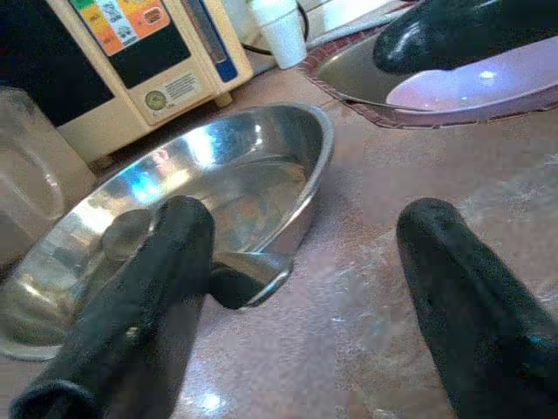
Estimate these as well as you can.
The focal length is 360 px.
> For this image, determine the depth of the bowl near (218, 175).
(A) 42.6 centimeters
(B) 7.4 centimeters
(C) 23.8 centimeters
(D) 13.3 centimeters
C
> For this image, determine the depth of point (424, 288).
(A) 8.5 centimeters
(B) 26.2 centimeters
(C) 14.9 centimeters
A
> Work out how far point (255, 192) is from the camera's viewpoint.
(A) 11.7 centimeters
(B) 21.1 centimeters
B
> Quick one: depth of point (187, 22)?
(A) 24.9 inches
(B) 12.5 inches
B
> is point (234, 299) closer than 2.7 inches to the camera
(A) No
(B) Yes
A
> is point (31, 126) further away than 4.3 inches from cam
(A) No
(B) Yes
B
